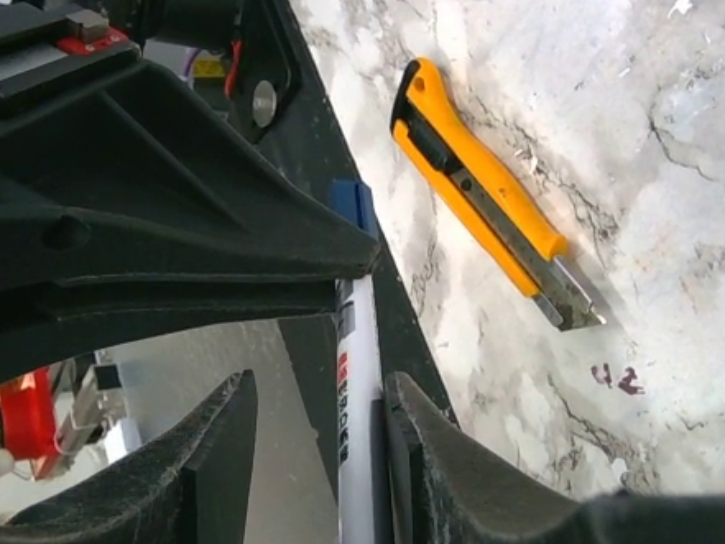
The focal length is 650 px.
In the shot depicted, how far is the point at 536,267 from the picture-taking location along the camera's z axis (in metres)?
0.257

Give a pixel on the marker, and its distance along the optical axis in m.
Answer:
(359,477), 0.125 m

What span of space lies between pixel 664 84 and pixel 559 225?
0.209 feet

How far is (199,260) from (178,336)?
1.547ft

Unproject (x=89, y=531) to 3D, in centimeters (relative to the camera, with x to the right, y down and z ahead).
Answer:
(-2.4, 2.3, 5.5)

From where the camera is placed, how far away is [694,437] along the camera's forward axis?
22.2 centimetres

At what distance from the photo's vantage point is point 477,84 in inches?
11.59

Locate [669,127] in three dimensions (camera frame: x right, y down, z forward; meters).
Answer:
(0.105, -0.050, 0.225)

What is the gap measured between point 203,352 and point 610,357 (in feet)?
1.254

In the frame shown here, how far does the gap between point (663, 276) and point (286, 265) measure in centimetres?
14.4

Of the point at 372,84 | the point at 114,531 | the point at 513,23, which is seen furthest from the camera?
the point at 372,84

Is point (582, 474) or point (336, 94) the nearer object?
point (582, 474)

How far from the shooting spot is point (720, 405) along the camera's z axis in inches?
8.44

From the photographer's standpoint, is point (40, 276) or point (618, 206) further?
point (618, 206)

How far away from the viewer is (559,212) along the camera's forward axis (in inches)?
10.33

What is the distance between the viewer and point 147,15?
40.3cm

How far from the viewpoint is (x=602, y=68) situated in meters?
0.245

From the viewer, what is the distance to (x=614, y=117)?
0.242 metres
